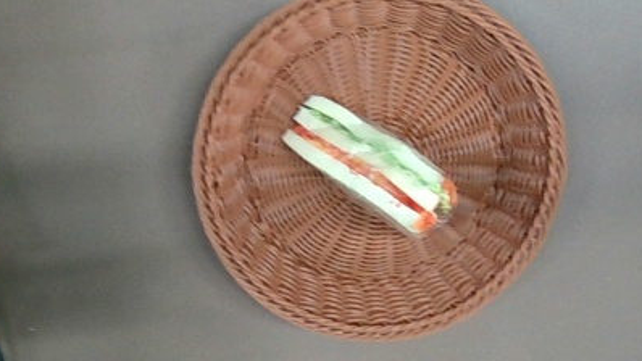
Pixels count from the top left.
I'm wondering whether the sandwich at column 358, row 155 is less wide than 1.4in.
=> no
